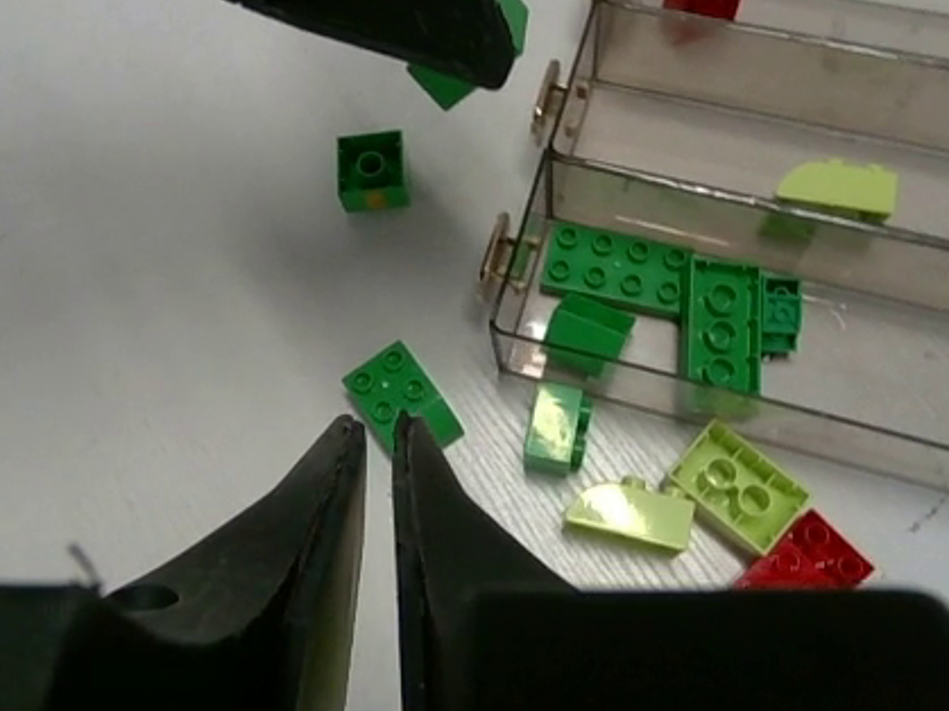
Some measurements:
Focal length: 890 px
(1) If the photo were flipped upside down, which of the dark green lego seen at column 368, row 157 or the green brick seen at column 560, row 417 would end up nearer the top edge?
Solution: the green brick
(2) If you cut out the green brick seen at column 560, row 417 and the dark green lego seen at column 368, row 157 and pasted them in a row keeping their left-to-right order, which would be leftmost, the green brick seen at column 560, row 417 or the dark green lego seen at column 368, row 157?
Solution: the dark green lego
